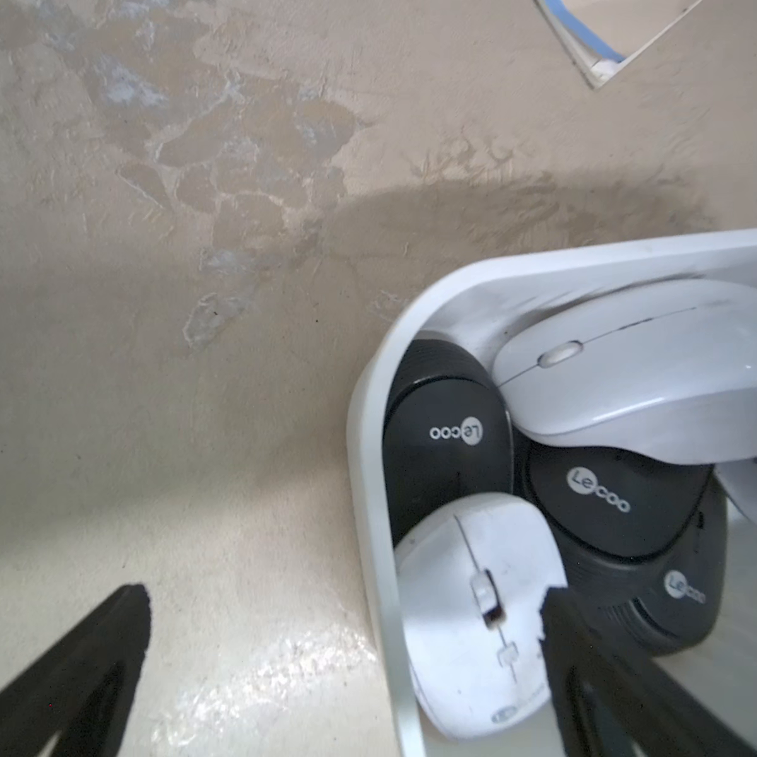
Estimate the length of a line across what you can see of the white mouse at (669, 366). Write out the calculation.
Physical size ≈ 5.8 cm
Edges: (669, 281), (669, 462)
Apparent size = 462 - 281 = 181 px
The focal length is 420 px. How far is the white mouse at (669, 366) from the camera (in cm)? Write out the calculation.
Distance from the camera = focal length × physical size / apparent size = 420 × 5.8 / 181 = 13.5 cm
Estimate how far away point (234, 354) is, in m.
0.157
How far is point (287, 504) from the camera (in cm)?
15.6
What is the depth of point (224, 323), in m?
0.157
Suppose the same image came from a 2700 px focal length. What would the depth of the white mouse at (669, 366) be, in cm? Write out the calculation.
Distance from the camera = focal length × physical size / apparent size = 2700 × 5.8 / 181 = 86.5 cm
